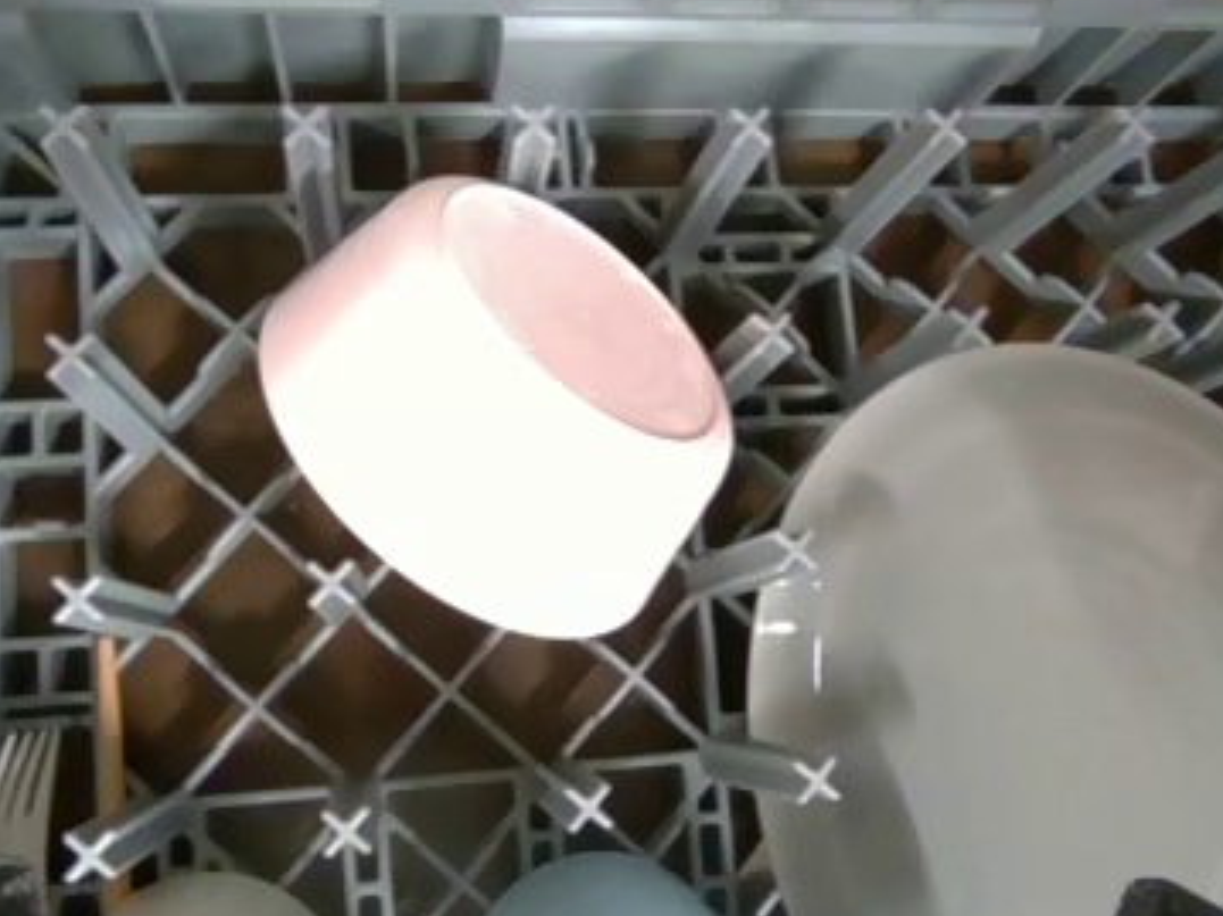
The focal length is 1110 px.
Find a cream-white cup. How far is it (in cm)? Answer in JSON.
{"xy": [495, 396], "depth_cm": 23.0}
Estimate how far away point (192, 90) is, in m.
0.310
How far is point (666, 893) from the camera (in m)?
0.290
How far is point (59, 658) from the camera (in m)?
0.309
